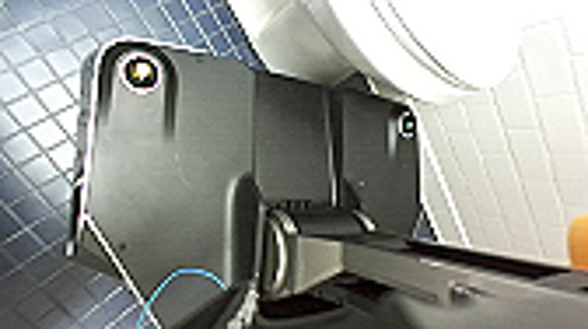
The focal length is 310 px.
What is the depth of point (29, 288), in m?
0.60
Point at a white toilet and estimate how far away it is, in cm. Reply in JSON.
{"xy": [432, 47], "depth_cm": 45.2}
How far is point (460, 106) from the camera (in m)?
0.84
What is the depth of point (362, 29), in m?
0.46
